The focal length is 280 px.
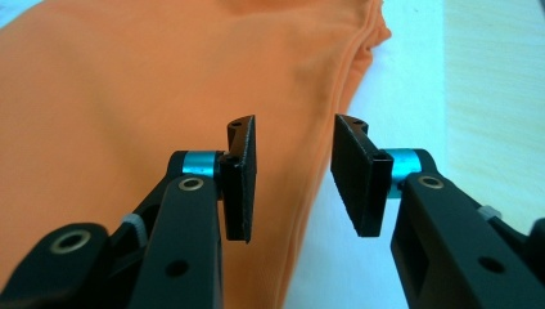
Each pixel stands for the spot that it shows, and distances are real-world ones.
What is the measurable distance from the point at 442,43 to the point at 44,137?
0.994 ft

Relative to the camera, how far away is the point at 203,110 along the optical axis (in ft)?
0.580

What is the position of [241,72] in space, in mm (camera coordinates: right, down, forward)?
(-21, -56, 191)

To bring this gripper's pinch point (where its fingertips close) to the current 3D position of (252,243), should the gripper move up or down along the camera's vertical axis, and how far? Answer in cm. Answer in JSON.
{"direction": "down", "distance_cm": 3.5}

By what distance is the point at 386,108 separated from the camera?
195 mm

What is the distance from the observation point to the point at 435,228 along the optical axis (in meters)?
0.059

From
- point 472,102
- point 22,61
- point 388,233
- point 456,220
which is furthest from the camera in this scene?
point 472,102

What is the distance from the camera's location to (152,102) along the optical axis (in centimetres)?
17.9

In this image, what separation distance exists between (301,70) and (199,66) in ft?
0.234

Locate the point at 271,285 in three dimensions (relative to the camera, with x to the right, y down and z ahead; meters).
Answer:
(0.000, 0.055, 0.116)

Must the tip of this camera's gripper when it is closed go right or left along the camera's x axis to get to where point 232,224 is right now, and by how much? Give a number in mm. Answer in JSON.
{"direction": "left", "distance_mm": 21}

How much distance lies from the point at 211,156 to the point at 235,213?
1.9 cm

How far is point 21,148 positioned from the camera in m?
0.160

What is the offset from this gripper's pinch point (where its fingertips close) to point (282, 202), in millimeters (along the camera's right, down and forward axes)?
(-4, 18, 28)

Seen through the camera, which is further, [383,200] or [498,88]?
[498,88]

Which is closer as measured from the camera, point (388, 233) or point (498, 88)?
point (388, 233)

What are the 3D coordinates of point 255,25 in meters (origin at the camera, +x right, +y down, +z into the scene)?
(-0.013, -0.098, 0.211)

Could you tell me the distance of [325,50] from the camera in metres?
0.188

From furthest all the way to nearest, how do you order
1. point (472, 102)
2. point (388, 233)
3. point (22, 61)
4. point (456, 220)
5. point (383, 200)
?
point (472, 102), point (22, 61), point (388, 233), point (383, 200), point (456, 220)

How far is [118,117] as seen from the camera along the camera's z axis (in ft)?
0.565

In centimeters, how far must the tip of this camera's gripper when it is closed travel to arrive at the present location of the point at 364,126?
3.2

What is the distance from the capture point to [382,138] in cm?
18.2

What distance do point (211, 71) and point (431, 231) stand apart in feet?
0.559

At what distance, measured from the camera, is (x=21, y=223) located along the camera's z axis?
0.134 meters

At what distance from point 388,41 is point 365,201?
197 mm

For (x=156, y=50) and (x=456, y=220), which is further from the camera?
(x=156, y=50)
